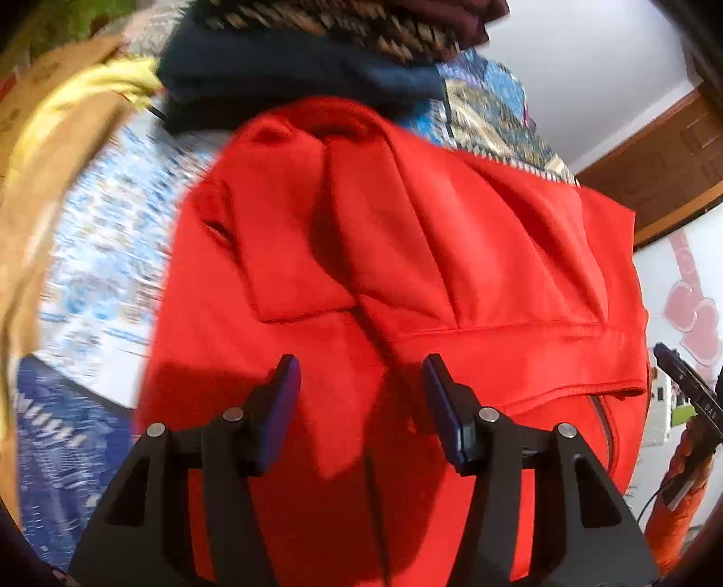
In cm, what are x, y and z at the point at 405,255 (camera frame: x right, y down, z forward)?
(2.3, -2.0, 14.5)

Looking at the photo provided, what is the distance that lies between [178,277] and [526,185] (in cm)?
25.1

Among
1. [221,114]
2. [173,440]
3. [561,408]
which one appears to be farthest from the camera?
[221,114]

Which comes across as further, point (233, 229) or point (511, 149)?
point (511, 149)

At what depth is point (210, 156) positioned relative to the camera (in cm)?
18.7

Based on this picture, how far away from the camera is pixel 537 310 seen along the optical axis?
153mm

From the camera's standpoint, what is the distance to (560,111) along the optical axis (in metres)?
1.18

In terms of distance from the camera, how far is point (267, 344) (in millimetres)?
161

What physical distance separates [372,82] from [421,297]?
0.17 metres

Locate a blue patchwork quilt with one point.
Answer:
(109, 253)

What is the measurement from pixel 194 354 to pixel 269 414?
90 millimetres

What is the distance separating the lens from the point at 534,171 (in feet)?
0.92

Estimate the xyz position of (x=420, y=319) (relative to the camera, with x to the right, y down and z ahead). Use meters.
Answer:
(0.032, 0.015, 0.152)

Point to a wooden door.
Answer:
[669,167]

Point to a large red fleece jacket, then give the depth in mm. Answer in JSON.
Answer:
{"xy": [407, 253], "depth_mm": 145}

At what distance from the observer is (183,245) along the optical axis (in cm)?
15.2

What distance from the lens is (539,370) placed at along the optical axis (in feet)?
0.46

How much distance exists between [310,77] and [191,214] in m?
0.13

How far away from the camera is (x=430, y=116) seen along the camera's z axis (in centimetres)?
27.5
